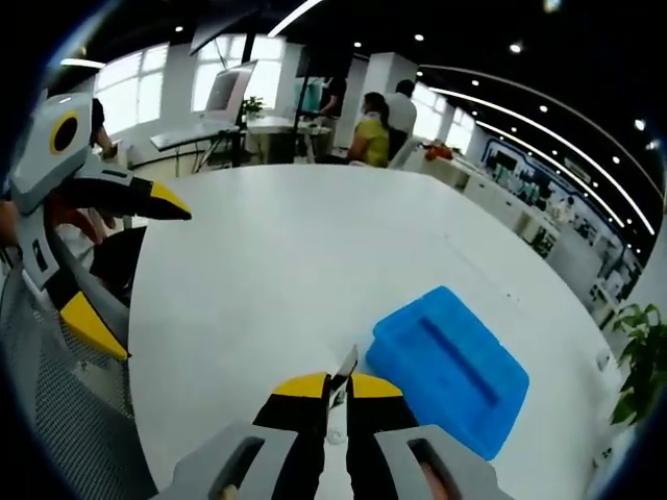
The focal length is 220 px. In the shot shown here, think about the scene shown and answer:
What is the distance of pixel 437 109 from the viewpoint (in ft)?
13.315

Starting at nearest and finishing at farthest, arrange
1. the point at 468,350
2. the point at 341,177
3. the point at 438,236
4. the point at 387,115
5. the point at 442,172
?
the point at 468,350 < the point at 438,236 < the point at 341,177 < the point at 387,115 < the point at 442,172

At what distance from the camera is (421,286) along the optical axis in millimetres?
313

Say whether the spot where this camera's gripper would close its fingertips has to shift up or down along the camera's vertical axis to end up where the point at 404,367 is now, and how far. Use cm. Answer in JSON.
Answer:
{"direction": "down", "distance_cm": 1.9}

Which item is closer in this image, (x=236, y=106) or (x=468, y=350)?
(x=468, y=350)

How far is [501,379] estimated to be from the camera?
0.571ft

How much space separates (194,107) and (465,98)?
5.793 metres

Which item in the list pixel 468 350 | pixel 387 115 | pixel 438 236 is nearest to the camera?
pixel 468 350

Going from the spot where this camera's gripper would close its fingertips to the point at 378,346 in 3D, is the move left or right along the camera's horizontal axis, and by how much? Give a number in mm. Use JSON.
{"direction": "right", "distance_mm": 34}

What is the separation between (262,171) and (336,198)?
0.249 meters

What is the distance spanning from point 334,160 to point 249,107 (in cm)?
162.9

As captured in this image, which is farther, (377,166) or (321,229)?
(377,166)

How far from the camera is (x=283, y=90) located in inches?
121.55

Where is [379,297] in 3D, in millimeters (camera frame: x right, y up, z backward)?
(57, -40, -279)

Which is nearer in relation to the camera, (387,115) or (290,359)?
(290,359)

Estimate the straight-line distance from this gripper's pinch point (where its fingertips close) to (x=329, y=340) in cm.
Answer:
9.4

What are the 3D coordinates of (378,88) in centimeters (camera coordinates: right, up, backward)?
(74.5, 309.6, -283.4)

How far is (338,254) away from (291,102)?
443.7 cm

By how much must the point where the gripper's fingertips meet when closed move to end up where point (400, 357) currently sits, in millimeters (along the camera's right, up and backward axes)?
(48, -12, -37)

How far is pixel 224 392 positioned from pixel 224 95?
0.843 metres

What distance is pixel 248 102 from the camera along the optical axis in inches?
82.88

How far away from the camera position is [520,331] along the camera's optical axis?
275 millimetres

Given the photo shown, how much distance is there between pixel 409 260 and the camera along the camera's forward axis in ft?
1.174

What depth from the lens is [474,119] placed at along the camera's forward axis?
4.221 m

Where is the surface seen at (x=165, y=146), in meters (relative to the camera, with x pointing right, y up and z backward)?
(-0.462, 0.327, -0.395)

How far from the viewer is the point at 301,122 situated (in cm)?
195.4

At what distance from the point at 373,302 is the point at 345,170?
1.885 ft
